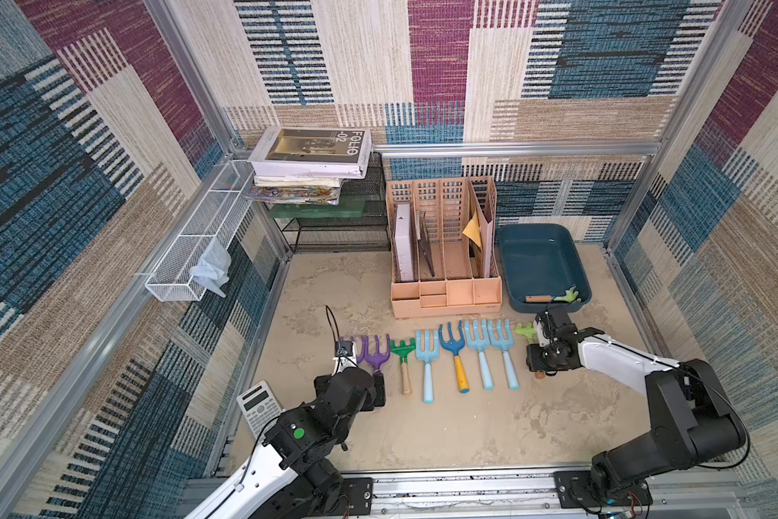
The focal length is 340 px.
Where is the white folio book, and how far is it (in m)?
(314, 152), 0.849 m
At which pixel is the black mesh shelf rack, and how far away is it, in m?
(359, 217), 0.968 m
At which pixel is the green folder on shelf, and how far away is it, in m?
(346, 207), 1.032 m
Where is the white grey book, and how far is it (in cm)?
(404, 232), 98.4 cm
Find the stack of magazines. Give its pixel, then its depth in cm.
(294, 190), 83.9 cm
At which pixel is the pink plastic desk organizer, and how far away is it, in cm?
(436, 237), 122.3 cm
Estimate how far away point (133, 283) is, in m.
0.633
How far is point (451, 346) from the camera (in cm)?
98.1
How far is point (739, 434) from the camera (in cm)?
45.5
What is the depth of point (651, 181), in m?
1.039
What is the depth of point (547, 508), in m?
0.737
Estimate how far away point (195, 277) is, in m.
0.654
